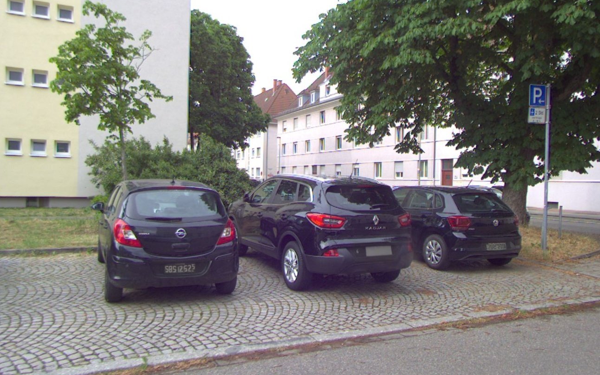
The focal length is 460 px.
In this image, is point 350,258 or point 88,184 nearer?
point 350,258

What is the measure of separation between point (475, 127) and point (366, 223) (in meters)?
7.62

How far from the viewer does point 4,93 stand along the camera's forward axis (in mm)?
17927

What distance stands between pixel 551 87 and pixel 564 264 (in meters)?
5.41

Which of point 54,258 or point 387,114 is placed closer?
point 54,258

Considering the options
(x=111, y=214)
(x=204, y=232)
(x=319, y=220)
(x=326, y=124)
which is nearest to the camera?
(x=111, y=214)

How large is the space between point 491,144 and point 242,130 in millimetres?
18449

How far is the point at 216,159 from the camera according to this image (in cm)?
1900

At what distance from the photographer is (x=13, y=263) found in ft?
23.8

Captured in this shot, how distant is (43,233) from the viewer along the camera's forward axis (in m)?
9.66

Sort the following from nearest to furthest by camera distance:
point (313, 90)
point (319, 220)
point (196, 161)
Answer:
point (319, 220) → point (196, 161) → point (313, 90)

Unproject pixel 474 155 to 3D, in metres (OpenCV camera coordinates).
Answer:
(4.73, -0.83, 12.73)

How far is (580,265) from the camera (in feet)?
28.5

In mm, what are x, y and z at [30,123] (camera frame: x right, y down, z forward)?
(-11132, -2557, 18380)

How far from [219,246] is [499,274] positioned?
16.0ft

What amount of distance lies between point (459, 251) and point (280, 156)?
55.3 m

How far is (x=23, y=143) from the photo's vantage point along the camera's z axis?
720 inches

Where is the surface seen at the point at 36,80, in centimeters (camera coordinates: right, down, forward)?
(-1107, -432, 1865)

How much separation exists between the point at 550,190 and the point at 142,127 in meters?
23.8

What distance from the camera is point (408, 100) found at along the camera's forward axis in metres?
15.9

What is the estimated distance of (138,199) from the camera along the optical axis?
17.8ft

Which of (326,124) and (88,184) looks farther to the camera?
(326,124)

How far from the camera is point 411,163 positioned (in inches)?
1550
